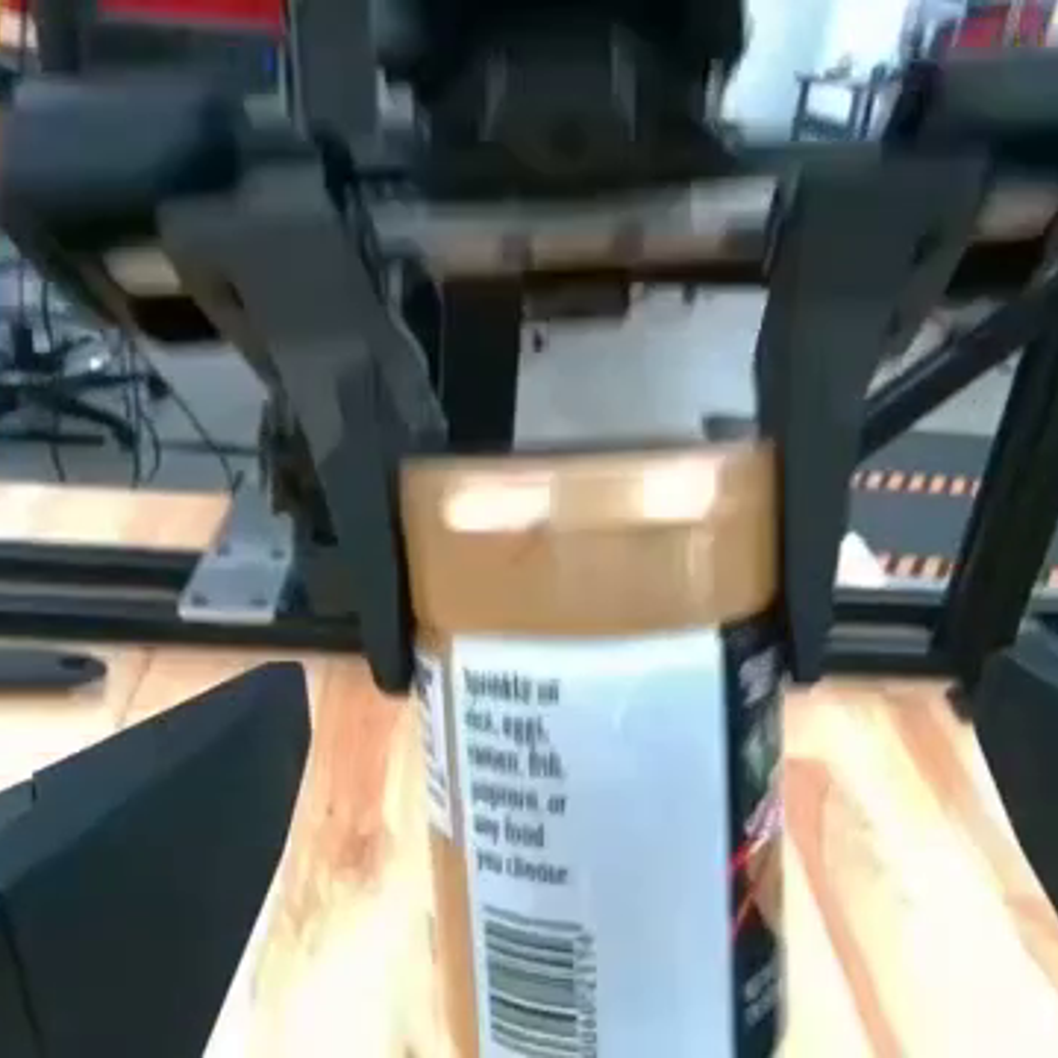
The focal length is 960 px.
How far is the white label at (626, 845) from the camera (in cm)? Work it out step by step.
Real size ~ 3.9 cm
Endpoints: (466, 852), (730, 842)
Apparent size = sqrt((730 - 466)**2 + (852 - 842)**2) = 264 px
Depth = focal length * real size / apparent size = 960 * 3.9 / 264 = 14.2 cm
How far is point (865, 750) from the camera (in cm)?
51.1
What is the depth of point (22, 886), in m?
0.06
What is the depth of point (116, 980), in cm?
7.1
